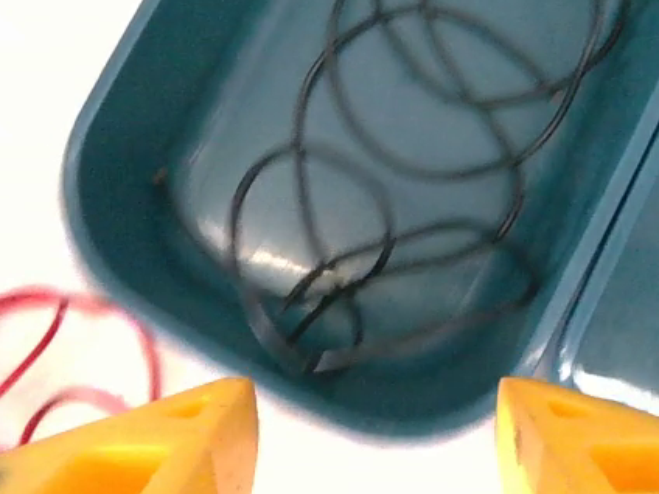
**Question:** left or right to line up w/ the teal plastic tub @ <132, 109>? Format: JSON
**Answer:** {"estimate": "left"}

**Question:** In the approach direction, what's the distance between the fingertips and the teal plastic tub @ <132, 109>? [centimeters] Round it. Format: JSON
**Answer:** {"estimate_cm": 13}

